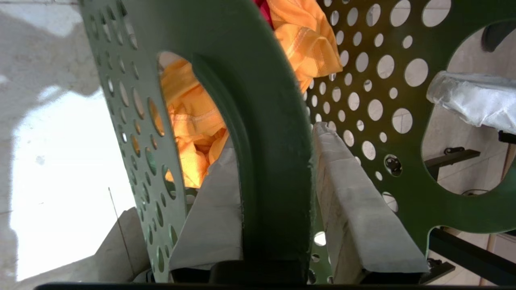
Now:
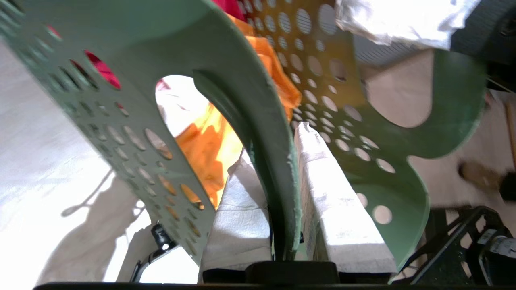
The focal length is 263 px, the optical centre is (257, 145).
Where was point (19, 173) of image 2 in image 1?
out of view
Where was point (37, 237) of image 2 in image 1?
out of view
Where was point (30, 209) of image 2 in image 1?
out of view
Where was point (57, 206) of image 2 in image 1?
out of view
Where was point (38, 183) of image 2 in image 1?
out of view
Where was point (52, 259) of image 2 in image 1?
out of view
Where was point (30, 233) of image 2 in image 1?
out of view
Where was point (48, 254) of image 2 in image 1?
out of view
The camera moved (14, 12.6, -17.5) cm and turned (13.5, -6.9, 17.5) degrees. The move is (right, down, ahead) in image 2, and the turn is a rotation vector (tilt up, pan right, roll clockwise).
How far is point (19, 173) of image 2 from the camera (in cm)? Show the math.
Match in image 1: out of view, so can't triangulate
Depth by eye ≈ 61.4 cm
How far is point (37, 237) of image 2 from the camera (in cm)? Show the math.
Match in image 1: out of view, so can't triangulate
Depth by eye ≈ 60.4 cm
